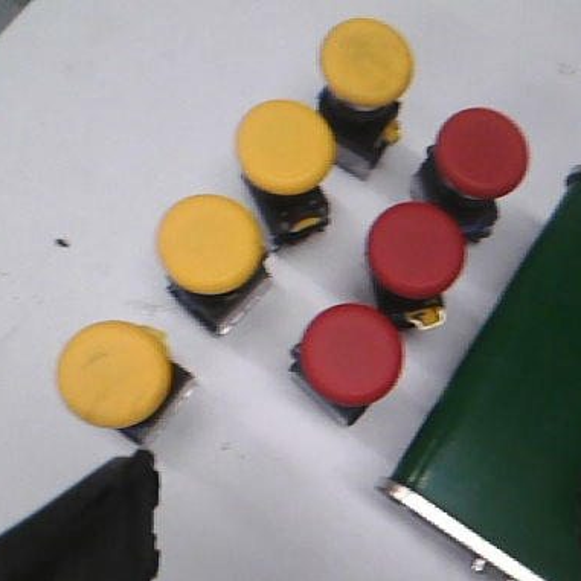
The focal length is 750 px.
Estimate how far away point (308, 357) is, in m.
0.27
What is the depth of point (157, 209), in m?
0.35
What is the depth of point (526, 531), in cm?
27.3
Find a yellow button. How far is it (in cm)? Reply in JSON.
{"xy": [287, 145], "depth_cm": 28.6}
